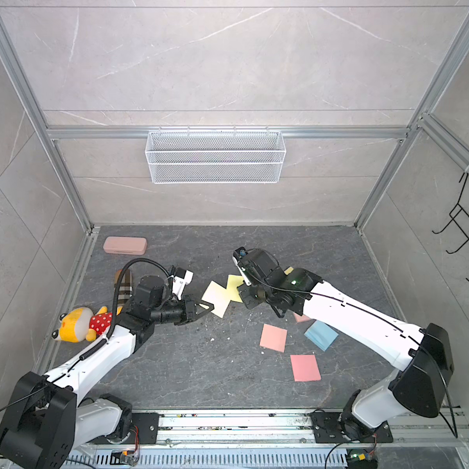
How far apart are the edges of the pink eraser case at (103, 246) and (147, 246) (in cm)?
17.4
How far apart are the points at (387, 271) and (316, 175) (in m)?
0.469
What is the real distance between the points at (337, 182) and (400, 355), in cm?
81.3
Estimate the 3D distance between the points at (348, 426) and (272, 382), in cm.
22.2
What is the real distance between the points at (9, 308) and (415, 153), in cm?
136.0
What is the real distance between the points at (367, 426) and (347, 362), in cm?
25.3
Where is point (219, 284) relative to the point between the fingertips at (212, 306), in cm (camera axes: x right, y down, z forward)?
2.0, -6.0, 1.7
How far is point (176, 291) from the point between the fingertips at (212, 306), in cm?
11.3
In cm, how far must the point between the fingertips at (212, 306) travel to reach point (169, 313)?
13.5
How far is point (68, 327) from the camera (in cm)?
85.5
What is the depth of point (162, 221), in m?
1.263
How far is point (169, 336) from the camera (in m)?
0.918
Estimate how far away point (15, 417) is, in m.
0.418
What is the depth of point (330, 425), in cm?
75.2
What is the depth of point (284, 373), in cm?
84.8
